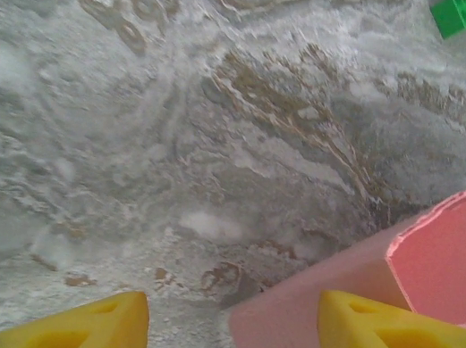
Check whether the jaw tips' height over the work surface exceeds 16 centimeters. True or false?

false

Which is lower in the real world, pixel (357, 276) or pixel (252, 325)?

pixel (252, 325)

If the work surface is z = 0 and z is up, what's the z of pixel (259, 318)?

3.1 centimeters

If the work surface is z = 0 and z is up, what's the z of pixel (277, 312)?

4.5 centimeters

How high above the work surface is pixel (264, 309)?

3.6 centimeters

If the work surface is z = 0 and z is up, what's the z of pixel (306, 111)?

0.0 centimeters

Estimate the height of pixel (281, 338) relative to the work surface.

4.2 centimeters

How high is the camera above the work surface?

15.4 centimeters

